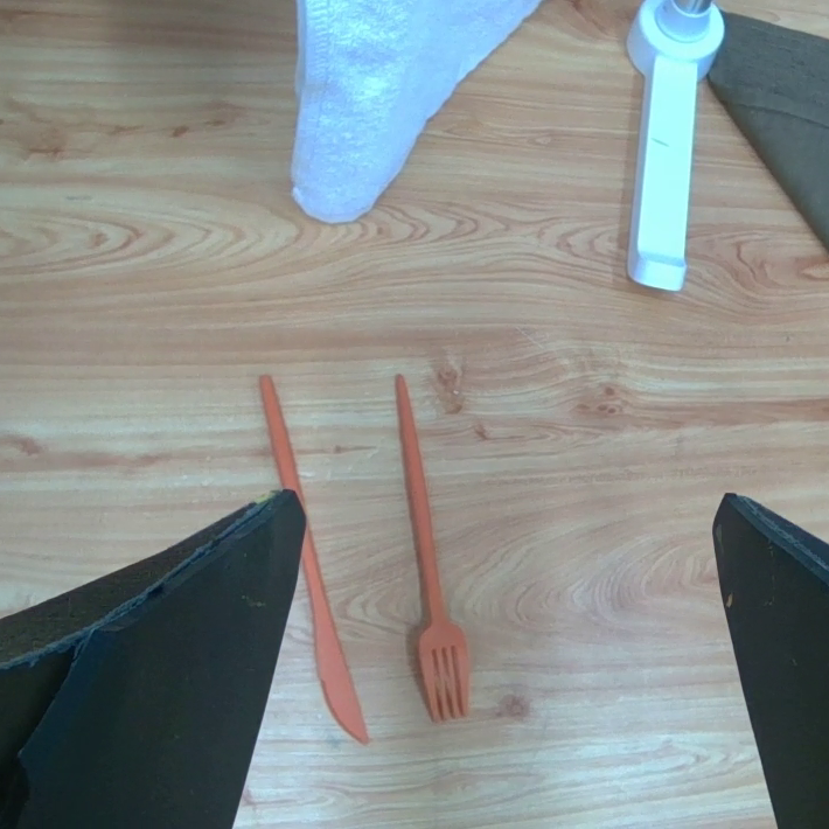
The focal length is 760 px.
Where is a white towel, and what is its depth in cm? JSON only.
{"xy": [394, 42], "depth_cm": 28.7}
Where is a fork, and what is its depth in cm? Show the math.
Position in the image: (440, 640)
Opposite edges: (396, 378), (453, 718)
Size in pixels = √((453 - 396)² + (718 - 378)²) = 345 px
Real size ≈ 17.7 cm
Depth = focal length · real size / size in pixels = 760 · 17.7 / 345 = 39.0 cm
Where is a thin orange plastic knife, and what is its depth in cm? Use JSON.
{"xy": [338, 684], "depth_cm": 36.5}
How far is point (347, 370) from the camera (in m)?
0.408
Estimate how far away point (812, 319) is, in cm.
47.3
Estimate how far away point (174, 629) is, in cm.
9.3
